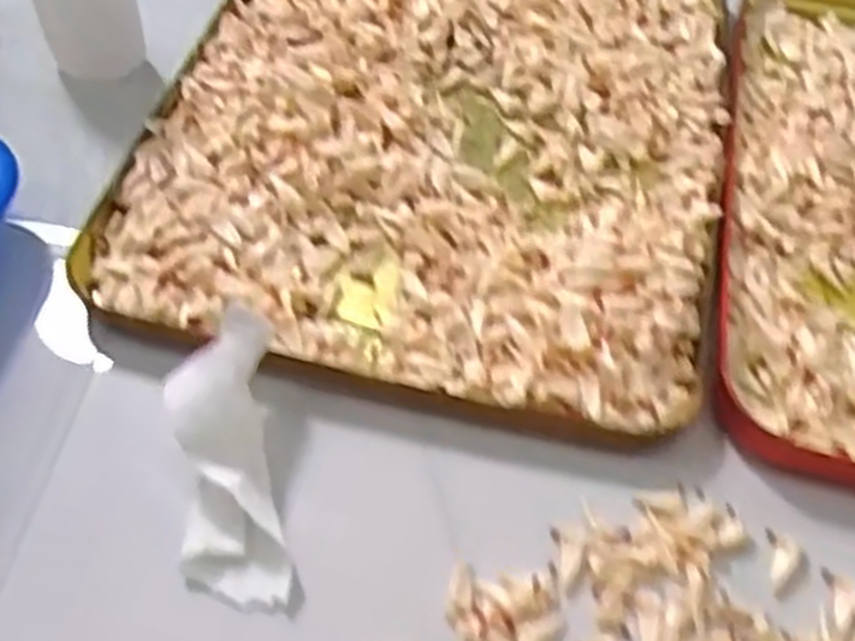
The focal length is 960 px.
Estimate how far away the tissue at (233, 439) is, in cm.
26.3
